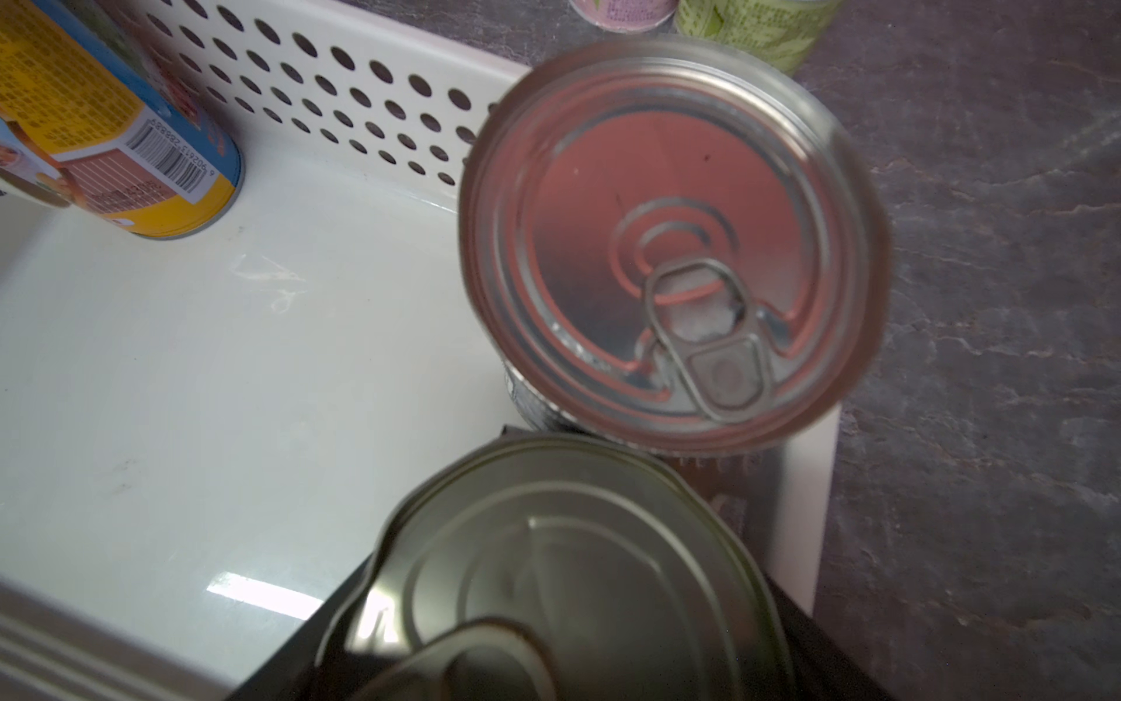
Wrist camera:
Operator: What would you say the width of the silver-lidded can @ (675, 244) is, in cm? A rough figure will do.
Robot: 9
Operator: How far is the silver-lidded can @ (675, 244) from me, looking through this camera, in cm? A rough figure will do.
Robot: 8
